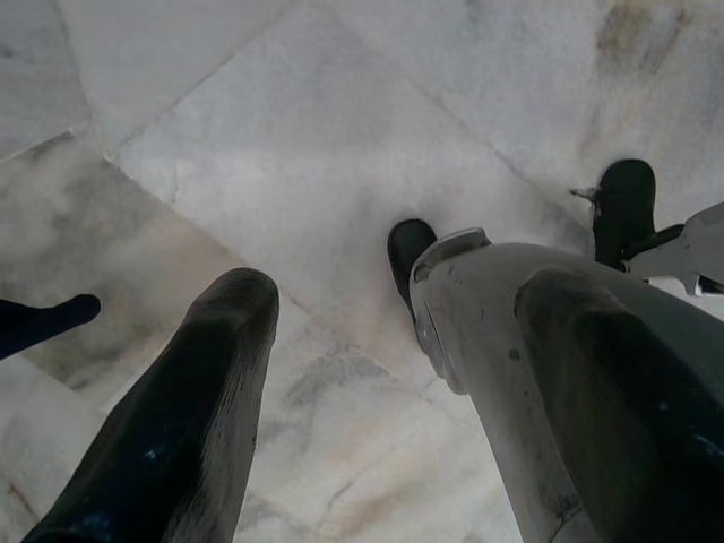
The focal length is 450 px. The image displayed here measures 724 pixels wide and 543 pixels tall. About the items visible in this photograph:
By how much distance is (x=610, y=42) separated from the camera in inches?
21.87

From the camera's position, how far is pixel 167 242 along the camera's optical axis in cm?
59.9

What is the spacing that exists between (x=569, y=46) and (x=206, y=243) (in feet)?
1.720

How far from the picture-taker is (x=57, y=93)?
56.4 cm

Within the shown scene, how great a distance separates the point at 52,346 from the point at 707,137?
921 millimetres

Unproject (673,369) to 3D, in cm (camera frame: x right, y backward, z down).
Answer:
(4.4, -6.4, 1.4)

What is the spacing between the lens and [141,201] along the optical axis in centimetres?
58.9

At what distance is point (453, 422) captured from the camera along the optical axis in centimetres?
64.5

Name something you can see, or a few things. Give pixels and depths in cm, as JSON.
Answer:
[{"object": "marble floor", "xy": [318, 146], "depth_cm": 57.5}]

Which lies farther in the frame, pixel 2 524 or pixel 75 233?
pixel 2 524

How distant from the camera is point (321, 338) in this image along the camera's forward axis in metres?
0.622

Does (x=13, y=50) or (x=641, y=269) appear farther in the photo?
(x=13, y=50)

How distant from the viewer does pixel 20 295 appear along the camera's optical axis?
61.3 centimetres

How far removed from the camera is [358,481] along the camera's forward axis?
662 mm

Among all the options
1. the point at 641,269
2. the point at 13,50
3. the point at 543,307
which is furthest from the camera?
the point at 13,50

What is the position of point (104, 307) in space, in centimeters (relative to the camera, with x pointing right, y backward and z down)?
(-35.8, -61.6, 4.8)

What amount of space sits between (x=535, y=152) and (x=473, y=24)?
175 mm

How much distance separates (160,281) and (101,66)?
0.916 feet
